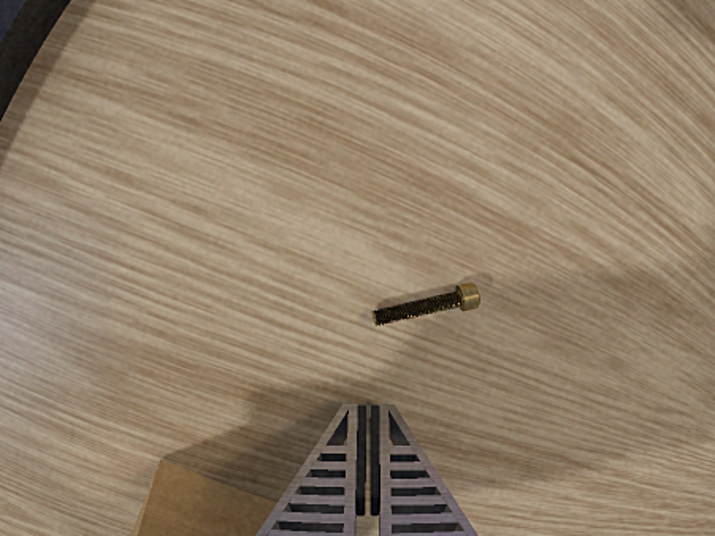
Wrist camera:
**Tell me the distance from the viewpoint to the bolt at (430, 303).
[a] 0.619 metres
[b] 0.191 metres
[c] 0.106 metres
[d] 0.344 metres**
[c]

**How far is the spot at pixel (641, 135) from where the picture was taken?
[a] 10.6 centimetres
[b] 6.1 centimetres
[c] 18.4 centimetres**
[a]

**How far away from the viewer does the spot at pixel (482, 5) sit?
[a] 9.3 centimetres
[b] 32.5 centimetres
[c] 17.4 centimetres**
[a]

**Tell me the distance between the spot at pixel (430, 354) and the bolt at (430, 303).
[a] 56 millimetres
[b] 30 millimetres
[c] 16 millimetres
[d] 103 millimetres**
[c]

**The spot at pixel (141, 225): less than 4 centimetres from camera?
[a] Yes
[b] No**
[b]

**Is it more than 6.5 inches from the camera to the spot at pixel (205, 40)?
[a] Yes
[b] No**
[b]

